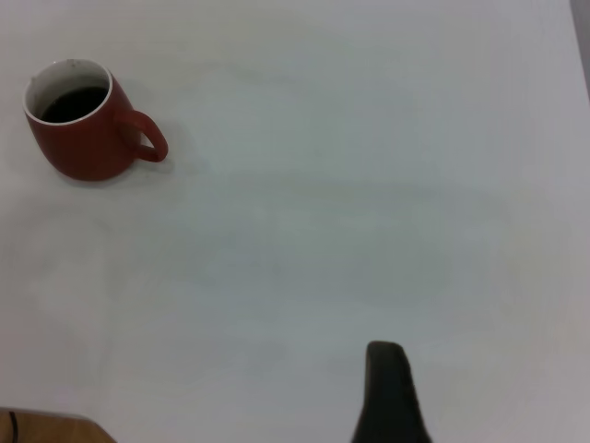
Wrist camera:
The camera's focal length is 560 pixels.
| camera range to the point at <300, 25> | 0.678m |
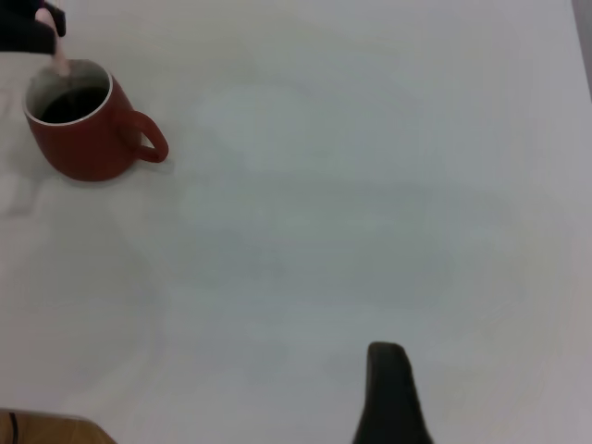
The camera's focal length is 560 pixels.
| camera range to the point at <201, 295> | 0.513m |
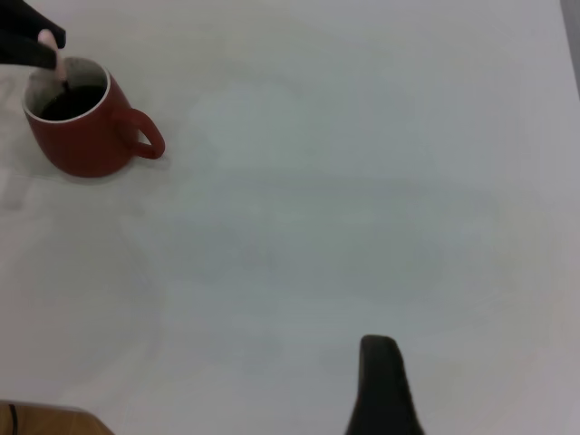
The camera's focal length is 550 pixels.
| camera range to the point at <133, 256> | 0.529m |
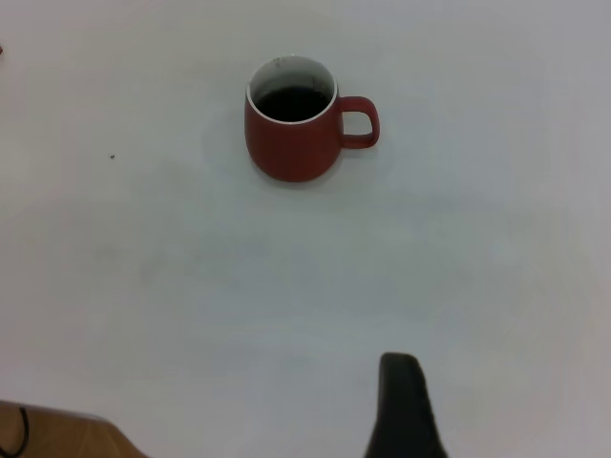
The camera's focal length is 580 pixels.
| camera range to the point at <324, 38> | 0.671m |
